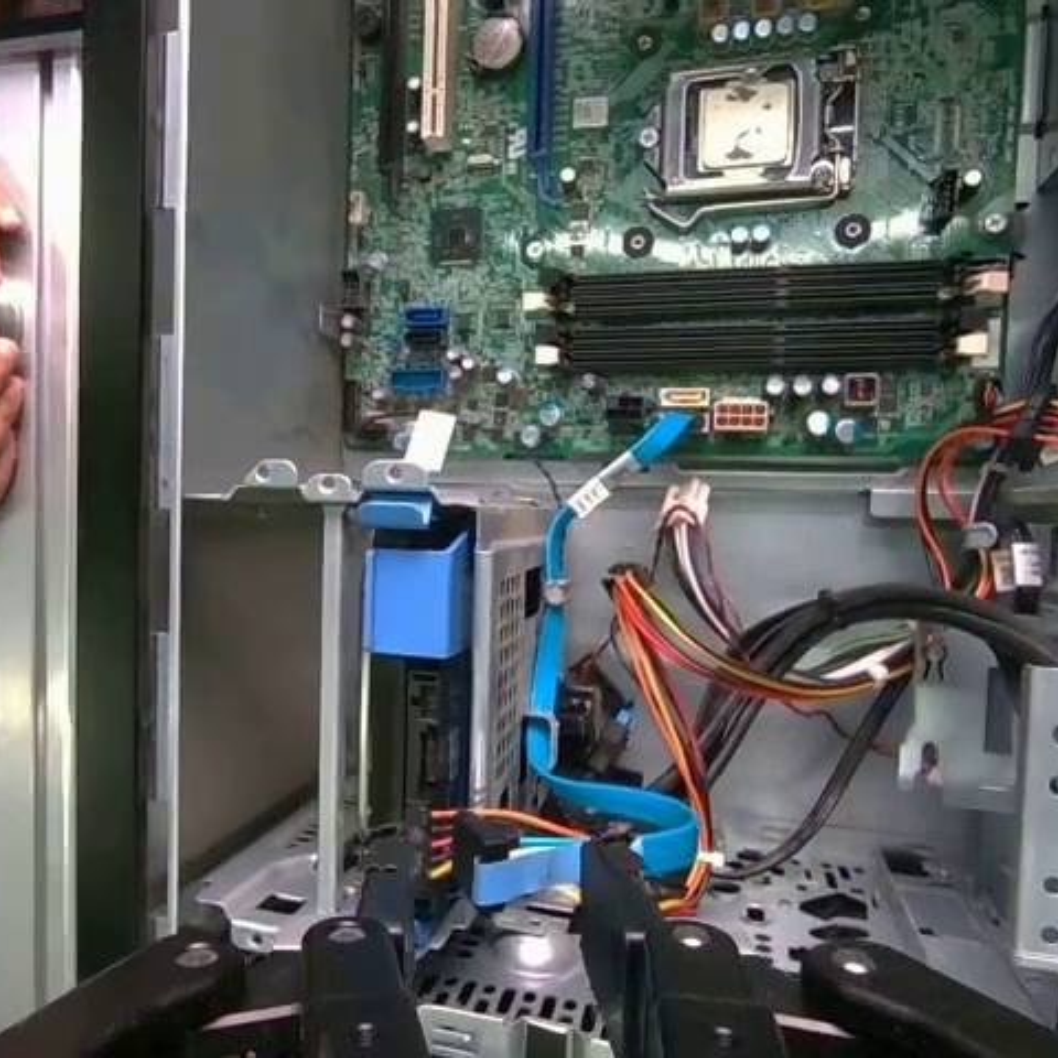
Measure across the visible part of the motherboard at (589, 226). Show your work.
Actual size ~ 24.7 cm
Edges: (348, 222), (1012, 233)
Apparent size = sqrt((1012 - 348)**2 + (233 - 222)**2) = 664 px
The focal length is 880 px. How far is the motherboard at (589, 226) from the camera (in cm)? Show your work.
Distance from the camera = focal length * actual size / apparent size = 880 * 24.7 / 664 = 32.7 cm
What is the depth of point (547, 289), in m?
0.335
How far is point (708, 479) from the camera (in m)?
0.338
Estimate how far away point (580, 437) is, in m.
0.345
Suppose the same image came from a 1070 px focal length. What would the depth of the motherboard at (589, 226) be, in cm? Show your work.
Distance from the camera = focal length * actual size / apparent size = 1070 * 24.7 / 664 = 39.8 cm
